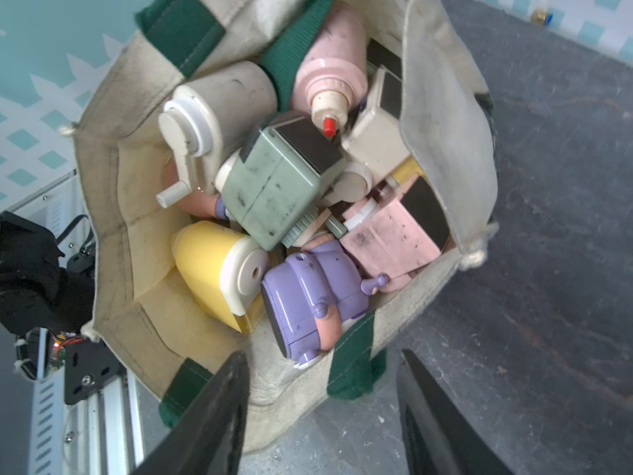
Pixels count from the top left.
Prompt: Suppose someone rolled the purple sharpener at (311,302) directly at the yellow sharpener at (214,270). Would it head toward the left or right of the photo?
Response: left

Prompt: If I want a cropped picture showing the pink sharpener at (391,239) without the green sharpener at (274,186), should I cut from the left or right side?
Response: left

Prompt: If the next step is backing off from the cream sharpener at (225,101), which way, right or left in the camera image, should the gripper head?
Response: right

Prompt: False or true: from the camera, it is false that the pink sharpener at (391,239) is left of the yellow sharpener at (214,270)?
Response: true

